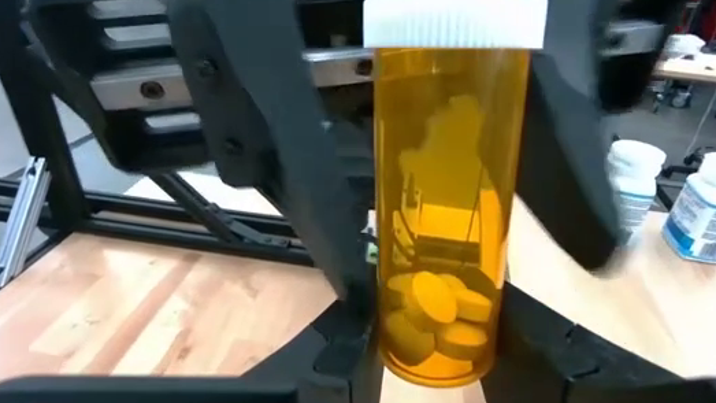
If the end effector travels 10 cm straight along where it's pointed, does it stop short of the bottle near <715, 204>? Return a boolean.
True
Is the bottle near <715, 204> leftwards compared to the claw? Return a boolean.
False
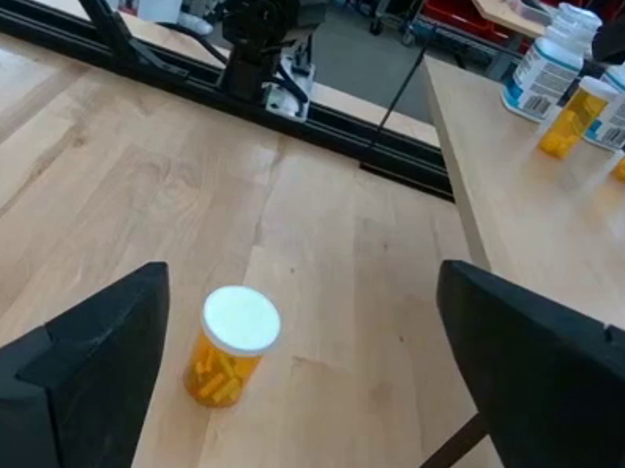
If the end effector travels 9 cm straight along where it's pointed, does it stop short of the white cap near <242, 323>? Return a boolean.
True
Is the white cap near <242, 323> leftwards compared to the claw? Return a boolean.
True
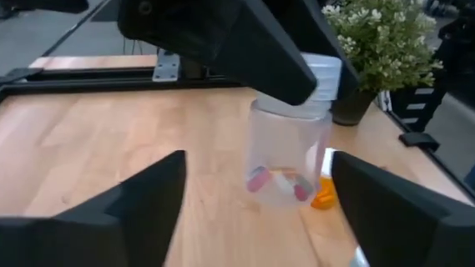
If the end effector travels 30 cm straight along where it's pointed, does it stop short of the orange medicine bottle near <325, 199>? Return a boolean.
False
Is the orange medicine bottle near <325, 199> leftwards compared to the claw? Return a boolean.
False
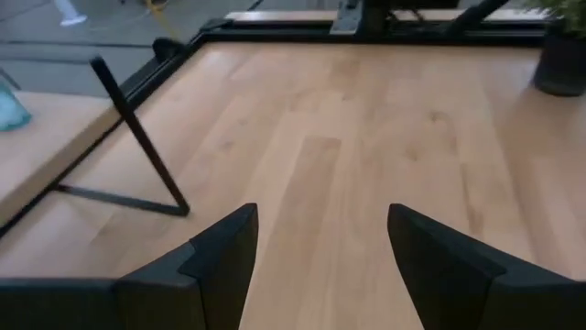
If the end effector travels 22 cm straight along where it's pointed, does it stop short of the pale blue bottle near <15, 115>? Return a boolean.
False
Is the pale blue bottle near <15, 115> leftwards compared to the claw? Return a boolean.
True
